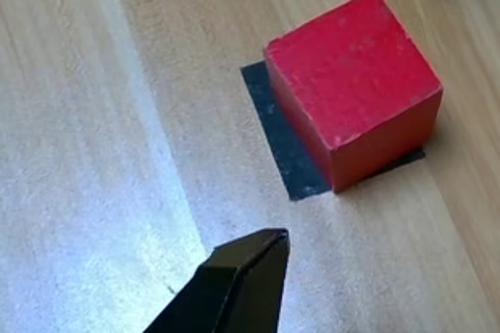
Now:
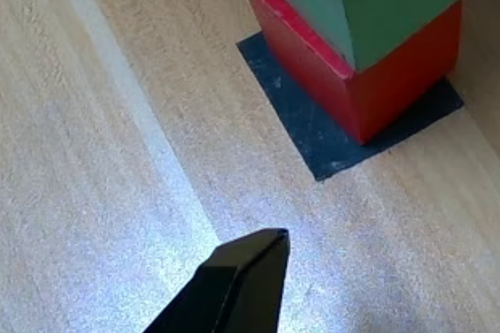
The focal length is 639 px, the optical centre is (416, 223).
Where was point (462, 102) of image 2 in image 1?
[423, 155]
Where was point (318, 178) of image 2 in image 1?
[292, 198]
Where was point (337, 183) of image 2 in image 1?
[308, 205]
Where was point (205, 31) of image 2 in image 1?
[215, 52]
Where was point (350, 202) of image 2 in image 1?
[316, 223]
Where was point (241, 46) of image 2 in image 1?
[244, 70]
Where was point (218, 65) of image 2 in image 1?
[221, 84]
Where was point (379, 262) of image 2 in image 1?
[332, 278]
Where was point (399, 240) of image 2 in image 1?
[352, 262]
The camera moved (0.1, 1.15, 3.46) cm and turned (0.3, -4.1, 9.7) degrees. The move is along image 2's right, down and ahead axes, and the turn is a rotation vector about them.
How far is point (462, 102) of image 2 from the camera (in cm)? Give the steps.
In image 1: (423, 155)
Lens distortion: small
Without the rotation = (423, 155) rotated by (-0.3, 4.1, -9.7) degrees = (457, 154)
Disparity in y = 154 - 102 = 52 px
Pixels from centre = 154 - 223 = -69 px
Depth = (focal length * move down - pixels from centre * move ahead) / disparity = (639 * 1.15 - (-69) * 3.46) / 52 = (734.85 - (-238.74)) / 52 = 973.59 / 52 = 18.7 cm
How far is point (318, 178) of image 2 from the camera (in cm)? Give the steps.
In image 1: (292, 198)
Lens distortion: small
Without the rotation = (292, 198) rotated by (-0.3, 4.1, -9.7) degrees = (337, 219)
Disparity in y = 219 - 178 = 41 px
Pixels from centre = 219 - 223 = -4 px
Depth = (focal length * move down - pixels from centre * move ahead) / disparity = (639 * 1.15 - (-4) * 3.46) / 41 = (734.85 - (-13.84)) / 41 = 748.69 / 41 = 18.3 cm
